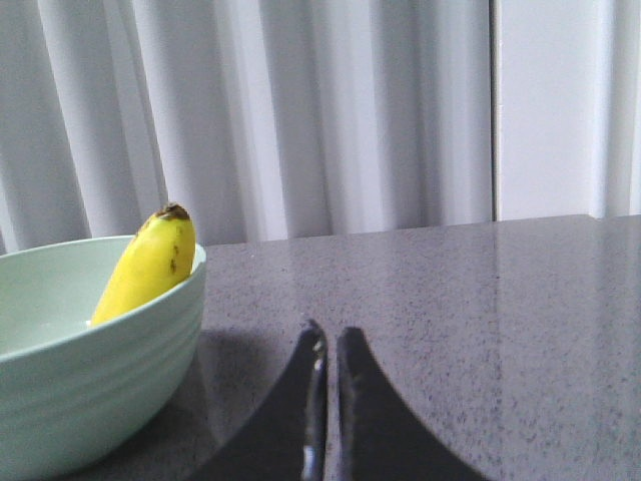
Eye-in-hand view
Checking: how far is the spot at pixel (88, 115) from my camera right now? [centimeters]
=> 65.8 centimeters
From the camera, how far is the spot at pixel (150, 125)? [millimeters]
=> 670 millimeters
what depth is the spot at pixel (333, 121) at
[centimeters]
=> 64.9 centimeters
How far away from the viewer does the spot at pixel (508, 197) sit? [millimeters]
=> 631 millimeters
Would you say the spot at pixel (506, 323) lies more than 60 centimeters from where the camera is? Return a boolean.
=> false
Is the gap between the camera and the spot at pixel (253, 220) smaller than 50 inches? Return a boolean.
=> true
